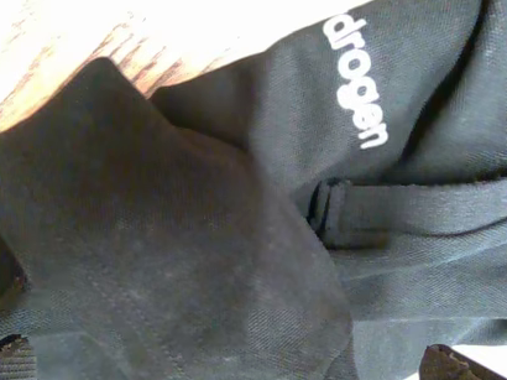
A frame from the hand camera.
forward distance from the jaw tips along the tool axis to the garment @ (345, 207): 0.057 metres
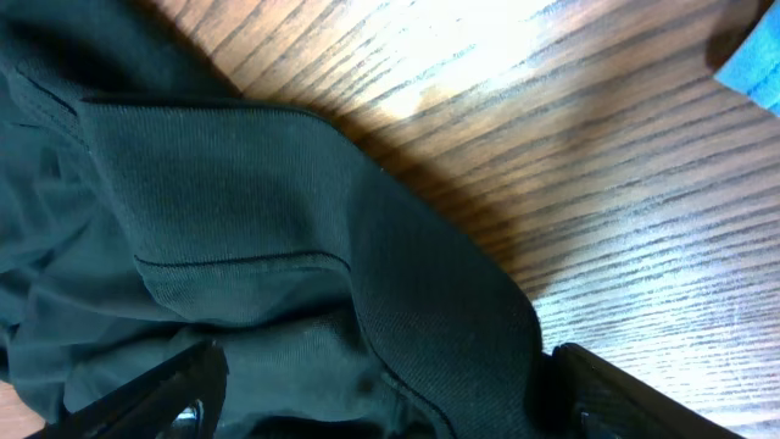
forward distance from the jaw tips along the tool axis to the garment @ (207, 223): 0.060 metres
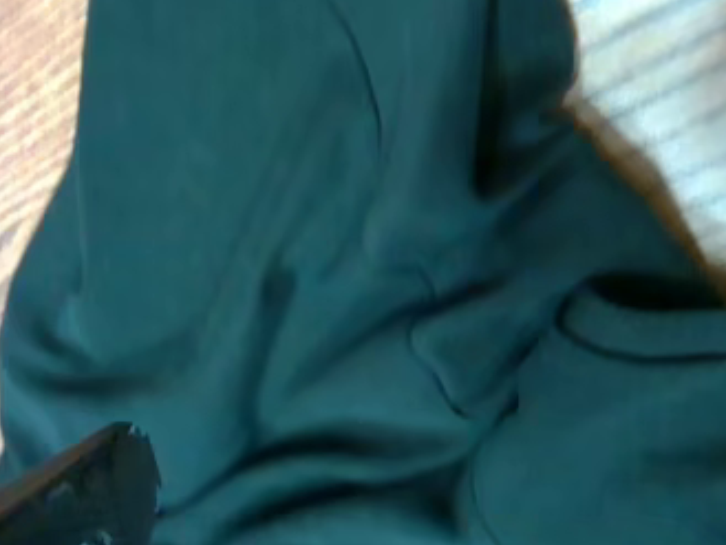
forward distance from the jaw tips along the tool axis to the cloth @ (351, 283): 0.132 metres
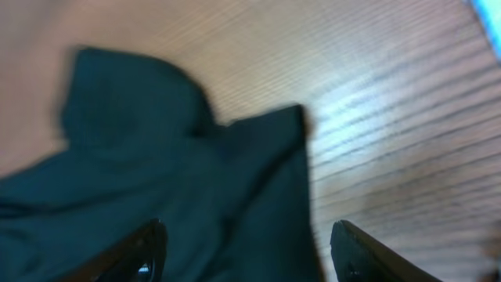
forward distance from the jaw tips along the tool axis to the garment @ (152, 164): 0.160 metres
